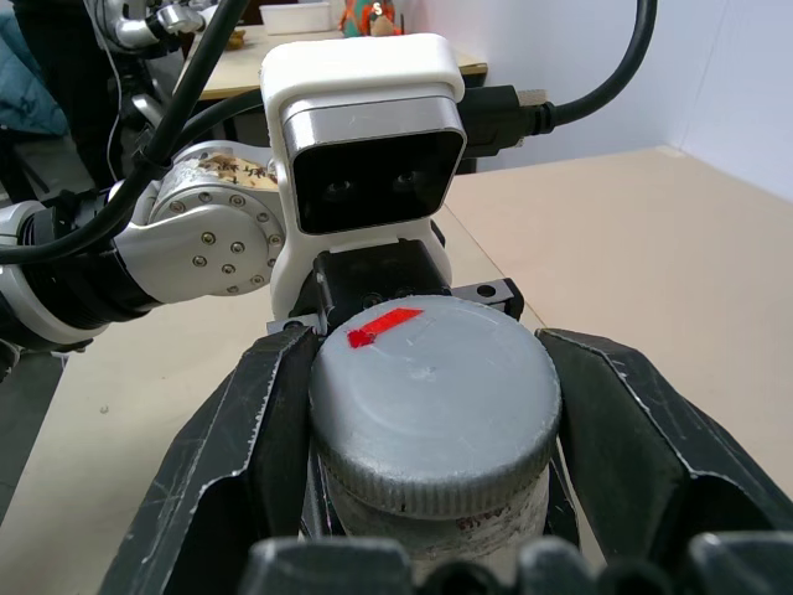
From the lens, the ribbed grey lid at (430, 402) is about 8.4 centimeters away.
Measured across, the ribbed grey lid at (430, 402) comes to 4.3 centimeters.
